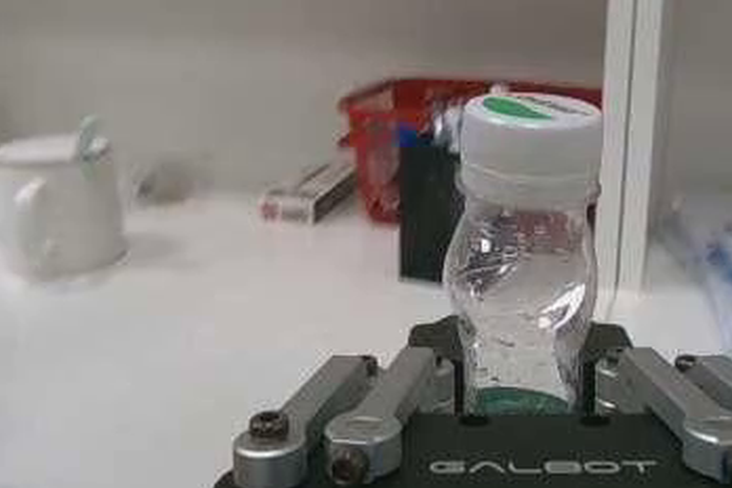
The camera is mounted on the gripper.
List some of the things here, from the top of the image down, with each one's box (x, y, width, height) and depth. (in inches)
1. red plastic basket: [339, 78, 263, 145]; 28.2 in
2. small white box: [259, 160, 96, 65]; 31.1 in

